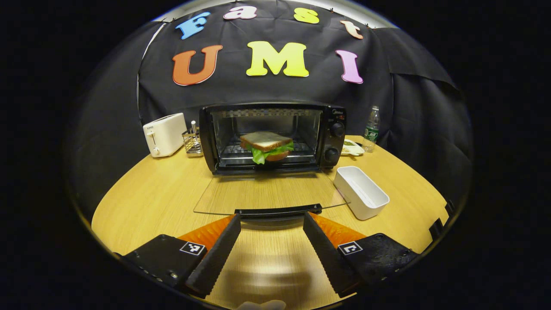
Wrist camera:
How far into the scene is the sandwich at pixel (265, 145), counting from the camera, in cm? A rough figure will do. 31
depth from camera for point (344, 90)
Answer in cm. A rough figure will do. 67
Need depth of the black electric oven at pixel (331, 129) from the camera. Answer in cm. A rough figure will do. 30
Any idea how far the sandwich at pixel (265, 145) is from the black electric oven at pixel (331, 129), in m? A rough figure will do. 0.16
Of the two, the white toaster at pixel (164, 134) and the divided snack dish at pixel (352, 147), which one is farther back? divided snack dish
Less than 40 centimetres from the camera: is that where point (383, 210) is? yep
